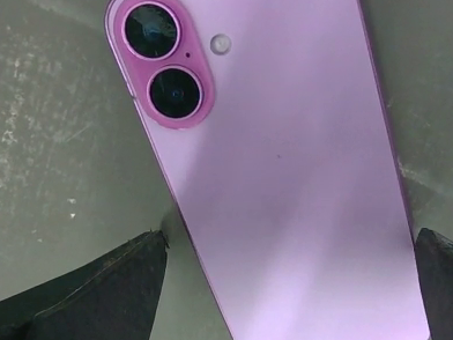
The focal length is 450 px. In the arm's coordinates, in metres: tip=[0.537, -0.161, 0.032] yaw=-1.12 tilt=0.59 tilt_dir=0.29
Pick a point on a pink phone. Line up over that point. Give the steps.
Pink phone: at (242, 47)
Spot straight below the gripper: (288, 242)
Offset right in the image ≈ -0.014 m
Offset up in the image ≈ 0.061 m
Image right, in the arm's axes = (cos(yaw), sin(yaw)) = (cos(-1.12), sin(-1.12)) = (0.436, -0.900)
Image up, in the arm's axes = (-sin(yaw), cos(yaw)) = (0.900, 0.436)
Move = offset right × image right + offset up × image up = -0.014 × (0.436, -0.900) + 0.061 × (0.900, 0.436) = (0.049, 0.039) m
Goal = tip + move = (0.537, -0.161) + (0.049, 0.039) = (0.586, -0.122) m
Length of the move = √(0.049² + 0.039²) = 0.063 m
Lined up before moving (within 0.02 m)? 0.063 ≥ 0.02, so no
